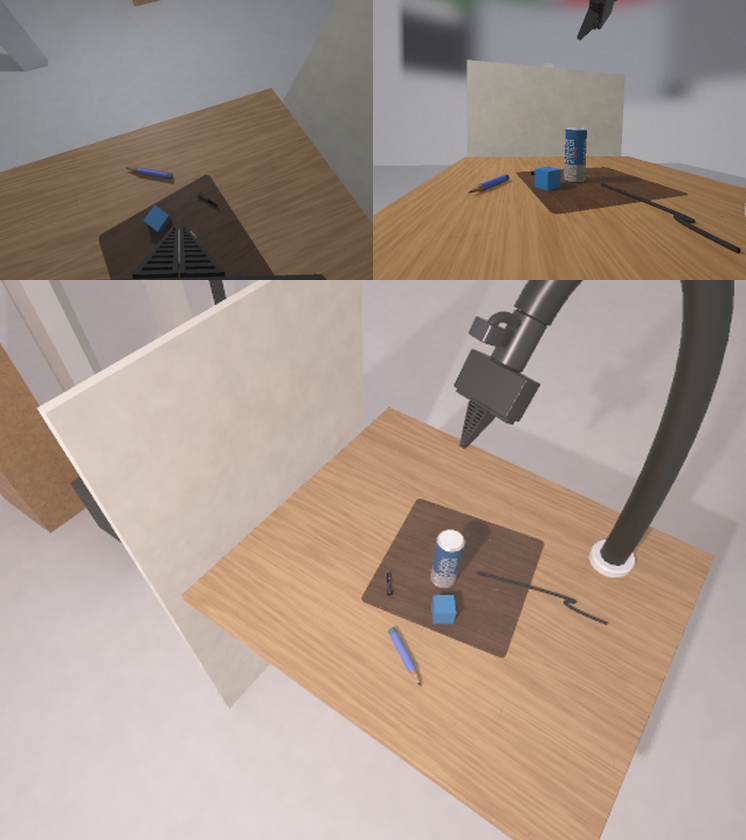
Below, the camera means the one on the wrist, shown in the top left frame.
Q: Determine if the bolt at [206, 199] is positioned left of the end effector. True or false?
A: false
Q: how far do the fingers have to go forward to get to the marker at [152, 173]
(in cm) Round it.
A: 38 centimetres in the pointing direction.
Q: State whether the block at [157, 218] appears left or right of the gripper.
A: Left for the block at [157, 218].
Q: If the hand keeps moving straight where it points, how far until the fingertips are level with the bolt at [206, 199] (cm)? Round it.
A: 34 centimetres.
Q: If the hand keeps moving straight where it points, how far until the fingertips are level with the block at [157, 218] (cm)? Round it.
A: I'd say 30 centimetres.
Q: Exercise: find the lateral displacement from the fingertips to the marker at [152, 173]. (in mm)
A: Looks like 69 millimetres left.
